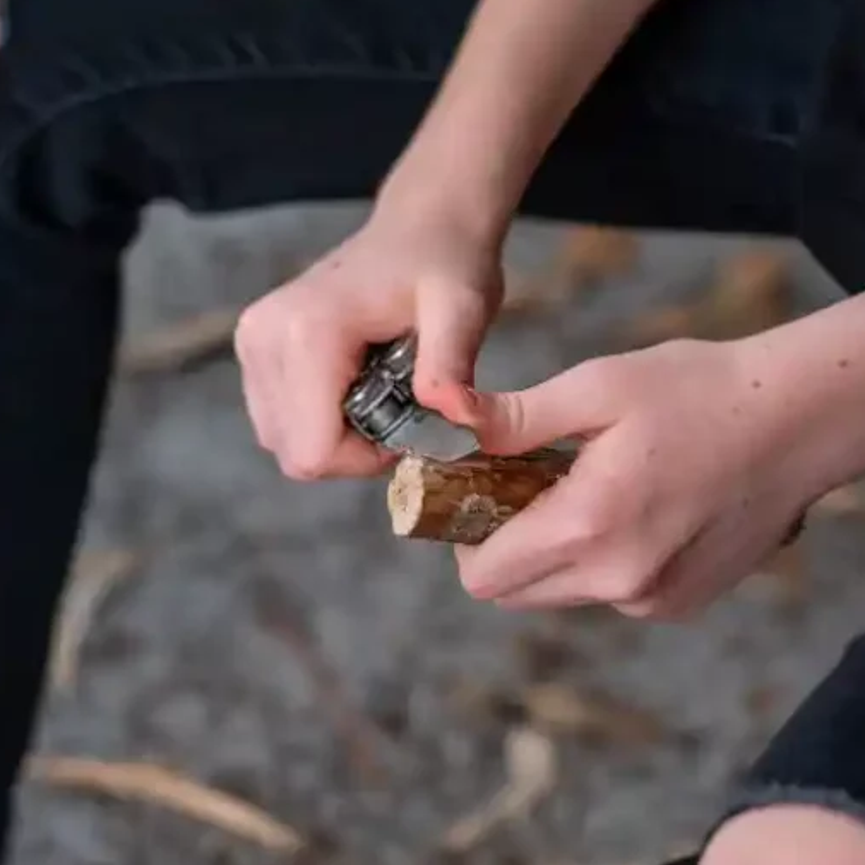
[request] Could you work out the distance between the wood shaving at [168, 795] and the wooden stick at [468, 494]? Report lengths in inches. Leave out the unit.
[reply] 19.8
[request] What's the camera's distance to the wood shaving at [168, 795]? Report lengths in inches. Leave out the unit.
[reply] 56.0
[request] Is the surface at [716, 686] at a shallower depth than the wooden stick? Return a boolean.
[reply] False
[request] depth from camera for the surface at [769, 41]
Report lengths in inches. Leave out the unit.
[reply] 45.1
